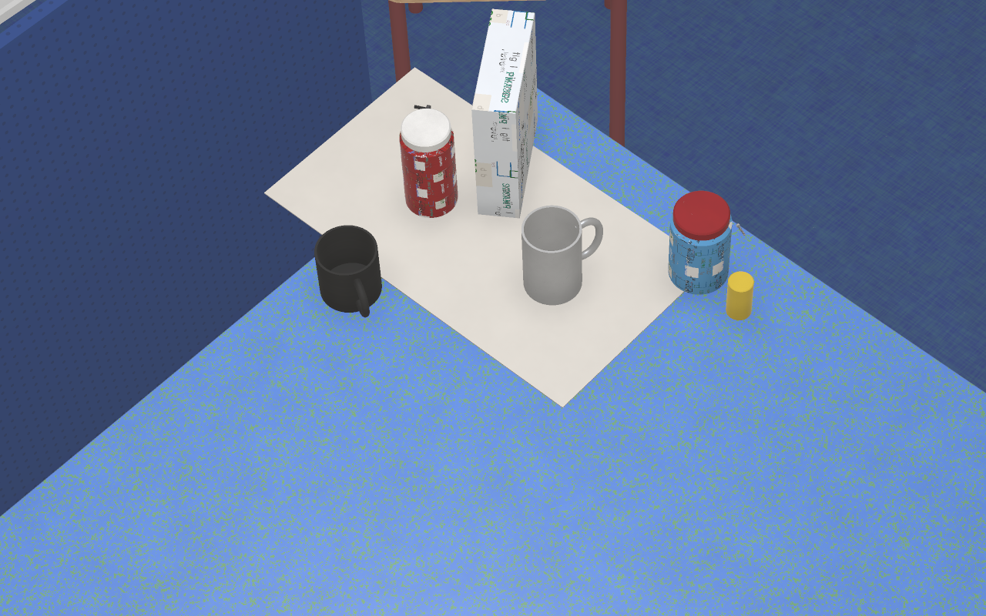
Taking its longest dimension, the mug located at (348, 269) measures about 0.11m.
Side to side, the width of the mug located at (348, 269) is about 0.08m.
